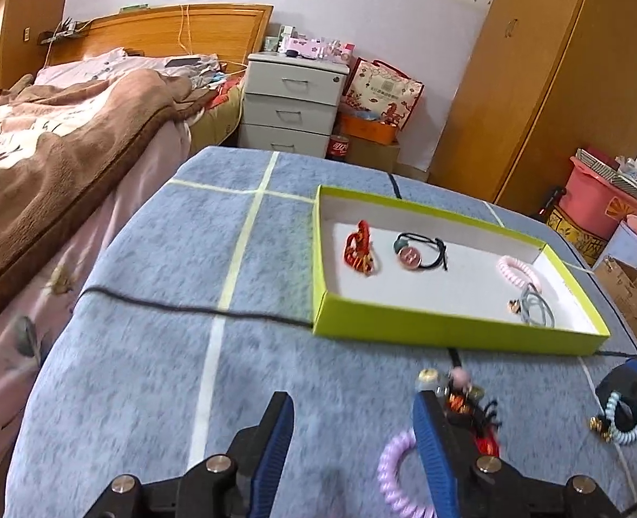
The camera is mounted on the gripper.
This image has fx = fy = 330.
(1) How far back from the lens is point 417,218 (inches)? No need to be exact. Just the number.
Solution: 12
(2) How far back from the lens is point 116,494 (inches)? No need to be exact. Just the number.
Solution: 2
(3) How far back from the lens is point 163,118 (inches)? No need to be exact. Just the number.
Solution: 26
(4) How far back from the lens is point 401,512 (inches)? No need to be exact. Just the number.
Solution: 5
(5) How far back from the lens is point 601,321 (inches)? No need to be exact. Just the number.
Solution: 9
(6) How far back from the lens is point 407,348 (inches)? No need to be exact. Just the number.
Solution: 8
